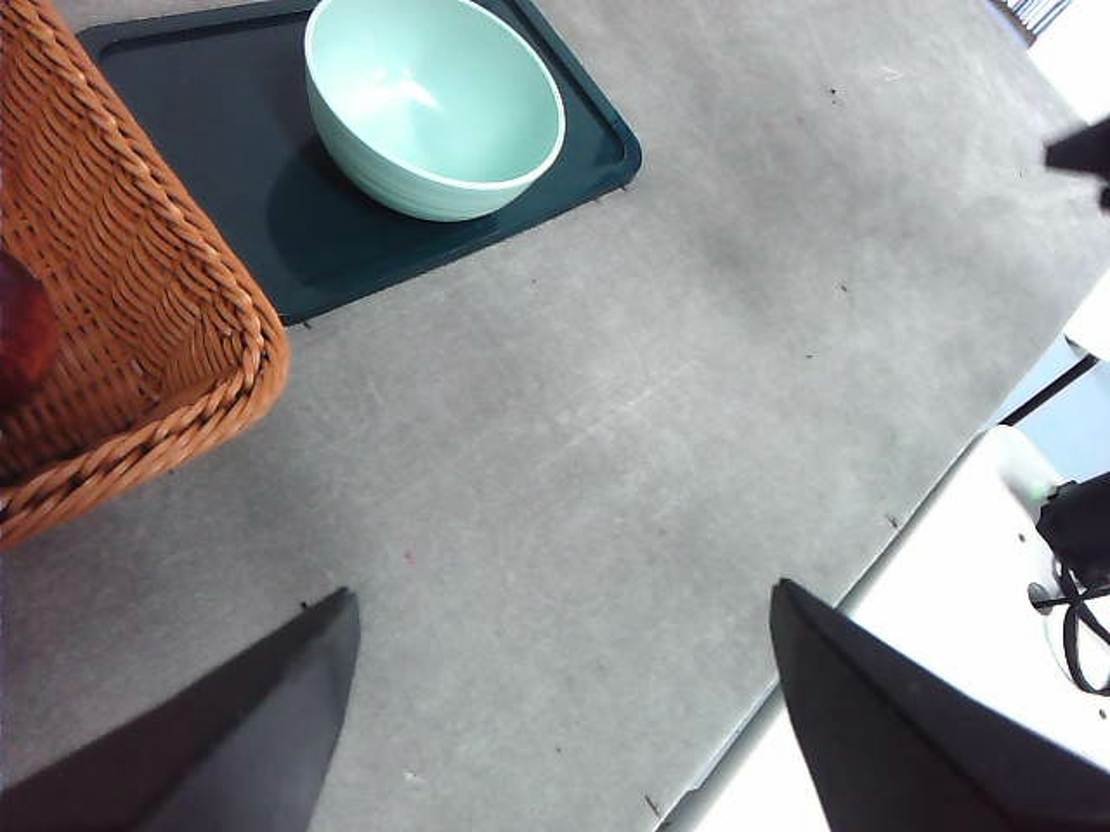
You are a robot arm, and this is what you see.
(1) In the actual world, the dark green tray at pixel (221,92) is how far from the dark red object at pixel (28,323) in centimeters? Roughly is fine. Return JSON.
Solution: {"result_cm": 19}
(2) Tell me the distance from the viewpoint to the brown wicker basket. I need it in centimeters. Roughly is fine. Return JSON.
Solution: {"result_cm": 29}
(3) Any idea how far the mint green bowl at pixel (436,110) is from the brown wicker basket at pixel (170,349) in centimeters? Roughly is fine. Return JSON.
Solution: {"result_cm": 20}
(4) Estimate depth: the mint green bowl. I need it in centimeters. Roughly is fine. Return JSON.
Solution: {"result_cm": 42}
